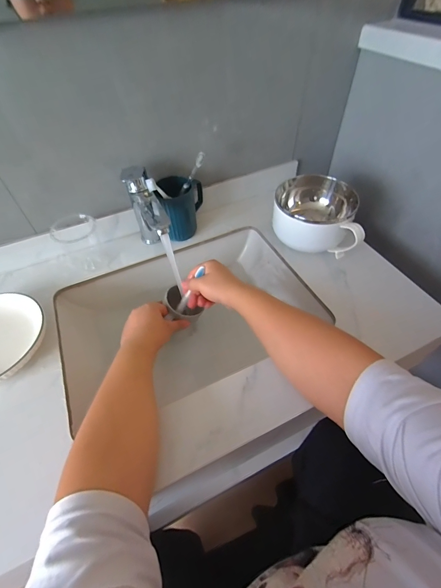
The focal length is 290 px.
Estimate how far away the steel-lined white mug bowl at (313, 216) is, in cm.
58.1
